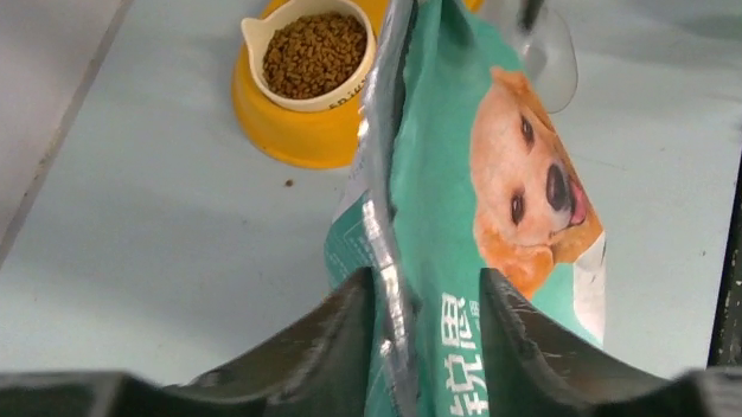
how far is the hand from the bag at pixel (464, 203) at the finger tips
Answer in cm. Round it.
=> 5 centimeters
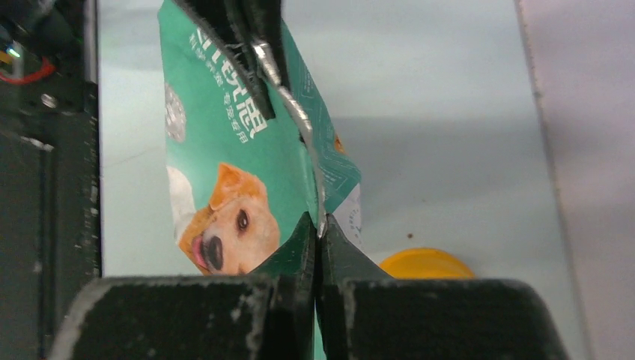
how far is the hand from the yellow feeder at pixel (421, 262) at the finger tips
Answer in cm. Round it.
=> 37 centimeters
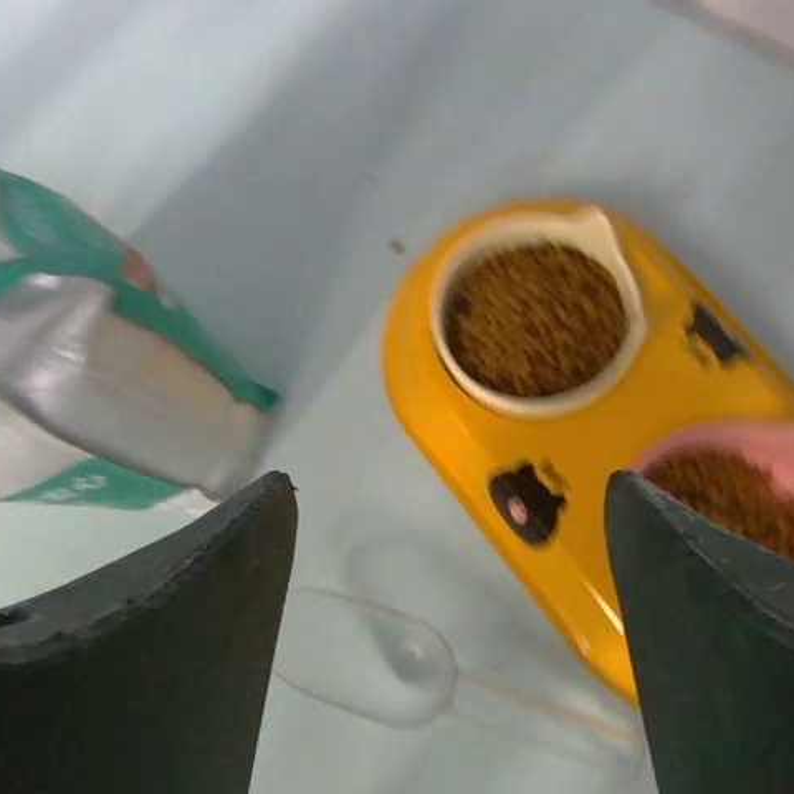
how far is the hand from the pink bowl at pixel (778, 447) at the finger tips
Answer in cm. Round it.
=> 31 centimeters
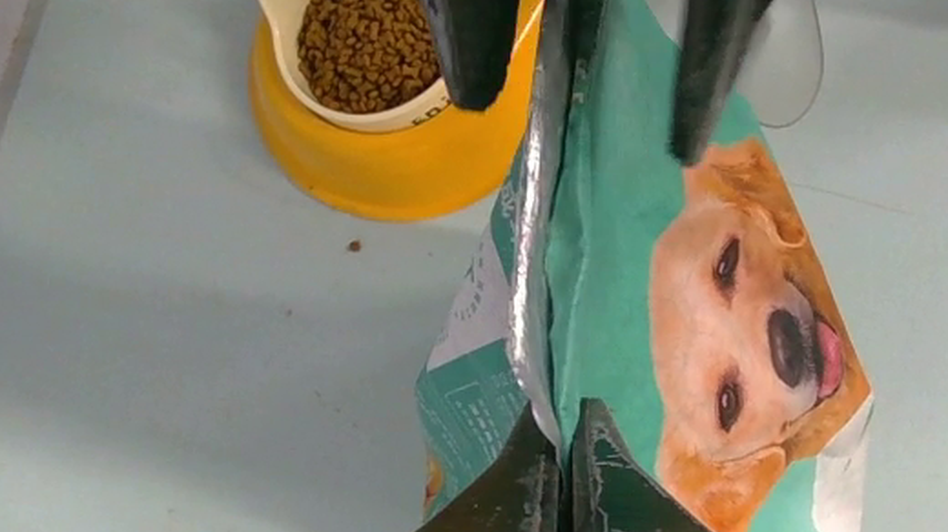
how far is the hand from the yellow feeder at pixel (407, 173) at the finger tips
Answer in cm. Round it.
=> 36 centimeters
